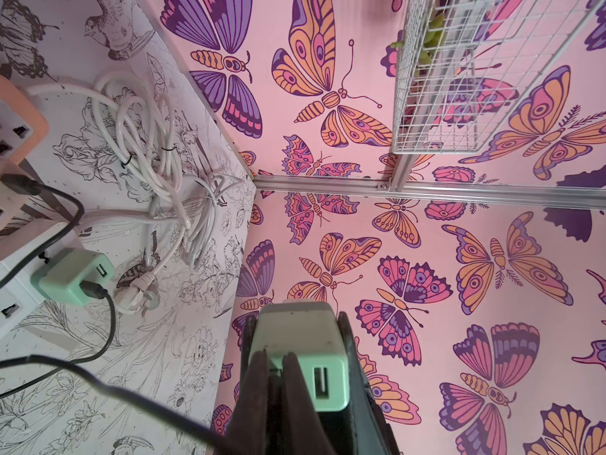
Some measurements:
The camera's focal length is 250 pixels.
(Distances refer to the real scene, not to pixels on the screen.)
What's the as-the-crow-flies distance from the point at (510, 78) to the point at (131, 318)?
25.7 inches

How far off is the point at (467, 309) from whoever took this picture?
25.6 inches

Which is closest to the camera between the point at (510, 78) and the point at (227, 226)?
the point at (510, 78)

